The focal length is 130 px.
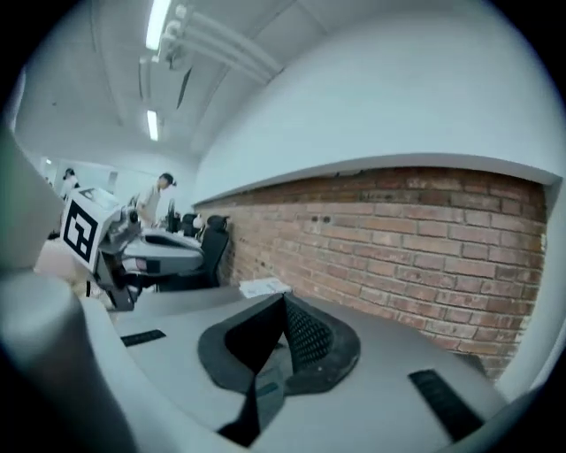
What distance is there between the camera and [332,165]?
51.7 cm

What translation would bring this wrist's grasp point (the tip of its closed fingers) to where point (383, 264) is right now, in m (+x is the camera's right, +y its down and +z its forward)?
(0.394, 0.093, 0.339)

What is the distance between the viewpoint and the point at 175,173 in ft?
9.780

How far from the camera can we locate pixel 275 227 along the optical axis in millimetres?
907

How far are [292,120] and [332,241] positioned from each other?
754 millimetres

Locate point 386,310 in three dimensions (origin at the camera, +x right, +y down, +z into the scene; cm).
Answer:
(39.9, 32.5, 40.3)

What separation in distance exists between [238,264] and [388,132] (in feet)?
4.520

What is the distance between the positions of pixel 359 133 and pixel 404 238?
438 mm

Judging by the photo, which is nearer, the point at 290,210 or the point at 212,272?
the point at 290,210

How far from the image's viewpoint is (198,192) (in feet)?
8.490

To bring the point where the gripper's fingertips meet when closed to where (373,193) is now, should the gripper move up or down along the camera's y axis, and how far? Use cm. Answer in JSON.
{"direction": "up", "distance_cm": 19.9}

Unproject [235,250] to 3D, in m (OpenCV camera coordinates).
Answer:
(-0.489, 0.232, 1.289)

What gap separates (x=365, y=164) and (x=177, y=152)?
14.946ft

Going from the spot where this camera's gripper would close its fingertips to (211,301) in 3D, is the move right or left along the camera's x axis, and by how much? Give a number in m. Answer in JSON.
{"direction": "left", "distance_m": 0.320}

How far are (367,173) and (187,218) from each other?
222.4 centimetres

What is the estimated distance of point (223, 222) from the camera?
130.5 centimetres

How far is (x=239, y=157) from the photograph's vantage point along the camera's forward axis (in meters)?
1.183

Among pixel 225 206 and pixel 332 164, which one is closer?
pixel 332 164

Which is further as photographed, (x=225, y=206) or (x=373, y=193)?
(x=225, y=206)

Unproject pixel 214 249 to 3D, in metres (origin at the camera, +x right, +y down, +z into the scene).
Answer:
(-0.698, 0.213, 1.241)

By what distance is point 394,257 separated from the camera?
1.375ft

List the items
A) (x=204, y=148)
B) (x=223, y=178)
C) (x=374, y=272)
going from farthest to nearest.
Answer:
(x=204, y=148) → (x=223, y=178) → (x=374, y=272)

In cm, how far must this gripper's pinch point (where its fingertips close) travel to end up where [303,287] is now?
65.4

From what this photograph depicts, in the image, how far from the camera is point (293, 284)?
74.5cm

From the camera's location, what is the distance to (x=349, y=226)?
22.21 inches

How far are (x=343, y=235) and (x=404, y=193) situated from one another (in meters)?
0.313

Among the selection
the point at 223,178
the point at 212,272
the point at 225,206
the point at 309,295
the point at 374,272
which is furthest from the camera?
the point at 225,206
